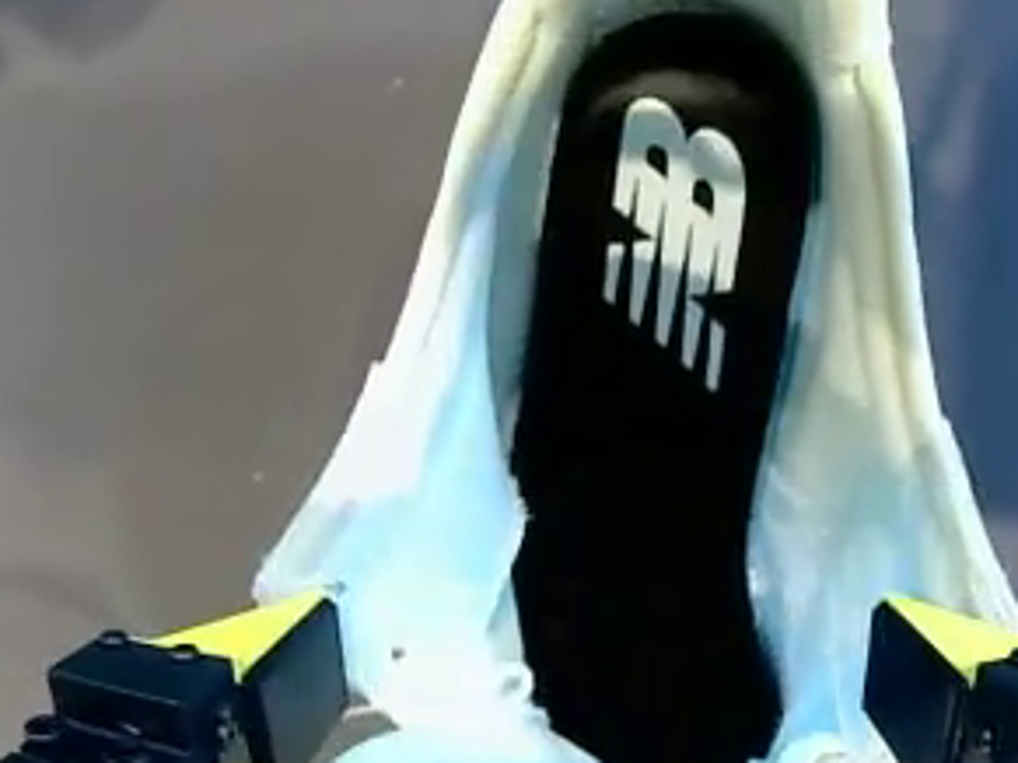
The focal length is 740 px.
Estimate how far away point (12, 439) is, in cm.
19.6
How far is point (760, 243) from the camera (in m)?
0.149
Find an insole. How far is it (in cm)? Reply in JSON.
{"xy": [680, 187], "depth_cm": 15.2}
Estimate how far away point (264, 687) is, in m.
0.076
